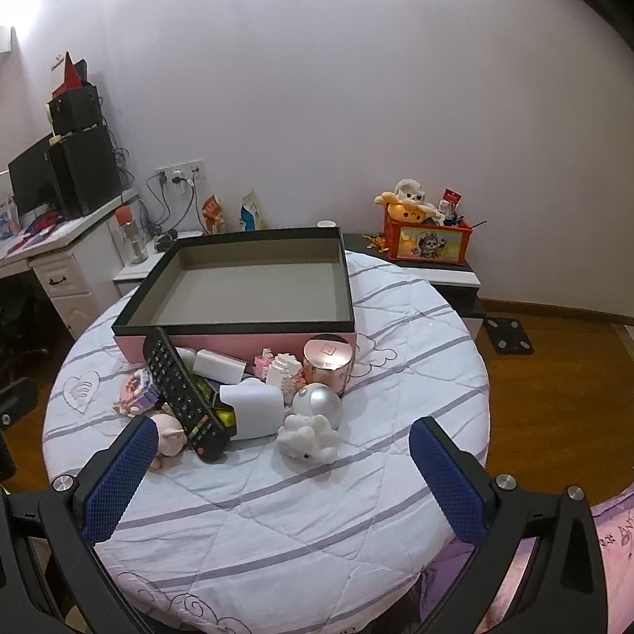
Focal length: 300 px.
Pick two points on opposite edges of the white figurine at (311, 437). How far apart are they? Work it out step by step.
True size ≈ 5.0 cm
Opposite edges: (279, 429), (339, 445)
Size in pixels = √((339 − 279)² + (445 − 429)²) = 62 px
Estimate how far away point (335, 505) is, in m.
0.209
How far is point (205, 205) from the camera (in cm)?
116.0
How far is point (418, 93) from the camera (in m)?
0.788
